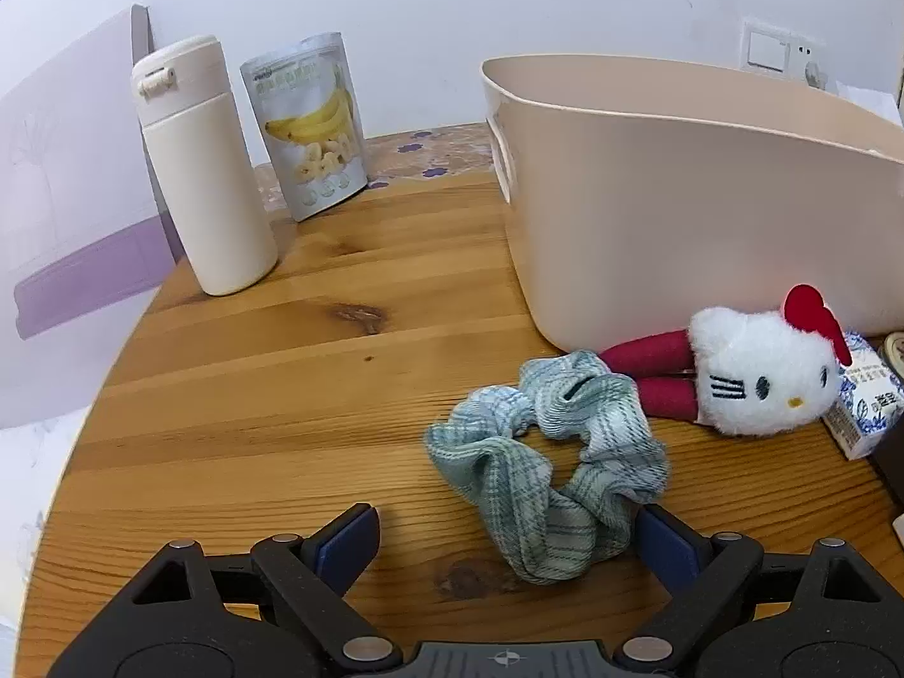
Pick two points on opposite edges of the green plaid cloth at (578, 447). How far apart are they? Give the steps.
True size ≈ 5.8 cm
Endpoints: (483, 520), (638, 402)
Apparent size = √((638 - 483)² + (520 - 402)²) = 195 px
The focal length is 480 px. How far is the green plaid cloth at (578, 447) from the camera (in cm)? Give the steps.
Depth = focal length · true size / apparent size = 480 · 5.8 / 195 = 14.3 cm
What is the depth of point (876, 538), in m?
0.14
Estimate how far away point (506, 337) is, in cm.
23.4
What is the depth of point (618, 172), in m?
0.14
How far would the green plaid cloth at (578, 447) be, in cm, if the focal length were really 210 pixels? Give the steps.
Depth = focal length · true size / apparent size = 210 · 5.8 / 195 = 6.2 cm
